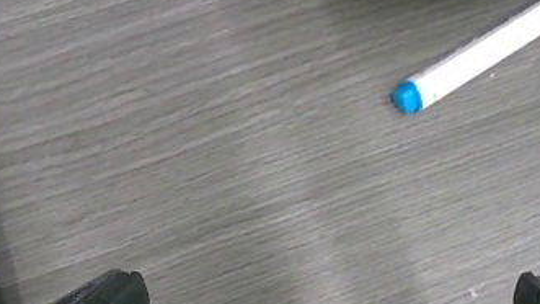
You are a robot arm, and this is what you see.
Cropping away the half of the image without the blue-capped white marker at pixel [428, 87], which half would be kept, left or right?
right
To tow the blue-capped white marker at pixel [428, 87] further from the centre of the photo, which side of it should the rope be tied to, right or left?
right
